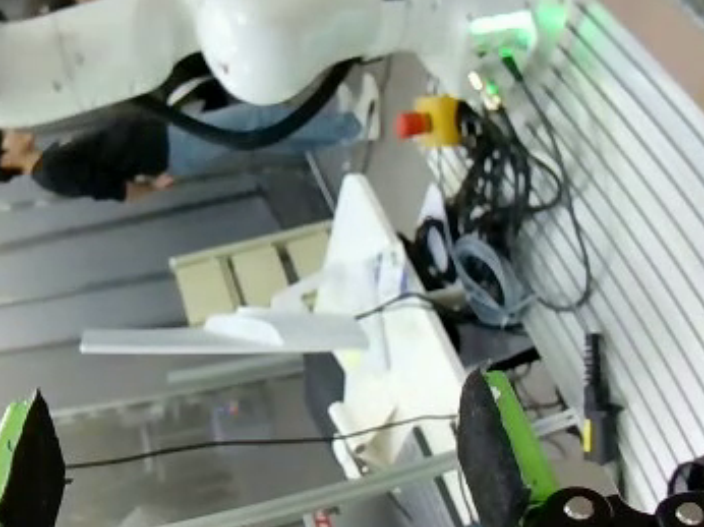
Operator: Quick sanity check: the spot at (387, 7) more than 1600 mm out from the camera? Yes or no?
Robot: no
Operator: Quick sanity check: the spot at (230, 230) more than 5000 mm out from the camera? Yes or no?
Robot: no
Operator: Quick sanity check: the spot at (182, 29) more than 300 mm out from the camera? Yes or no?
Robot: yes
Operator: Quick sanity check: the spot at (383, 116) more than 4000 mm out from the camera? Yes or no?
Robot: no
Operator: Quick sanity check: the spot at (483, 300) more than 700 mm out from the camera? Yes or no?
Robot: yes
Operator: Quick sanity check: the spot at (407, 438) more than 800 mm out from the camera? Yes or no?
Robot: yes
